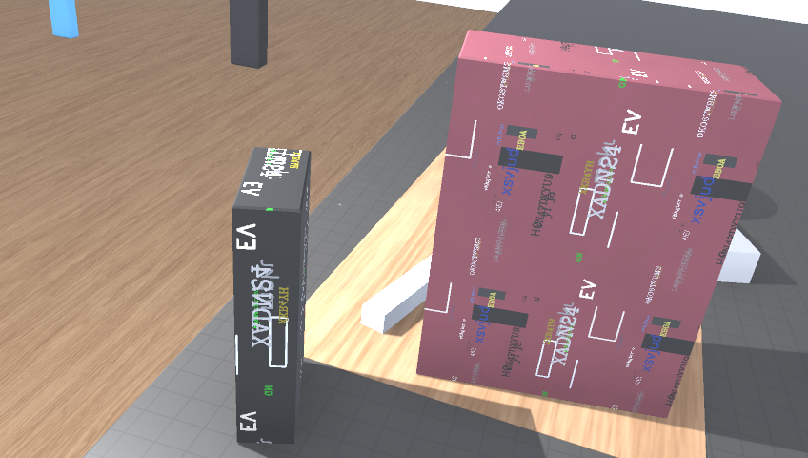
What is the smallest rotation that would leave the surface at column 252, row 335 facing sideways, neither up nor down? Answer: 0°
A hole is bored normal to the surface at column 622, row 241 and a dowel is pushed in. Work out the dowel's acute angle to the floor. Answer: 0°
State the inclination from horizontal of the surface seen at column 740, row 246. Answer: 0°
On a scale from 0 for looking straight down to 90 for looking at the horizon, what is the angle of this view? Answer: 62°
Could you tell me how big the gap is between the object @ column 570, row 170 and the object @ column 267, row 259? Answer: 5.8 centimeters
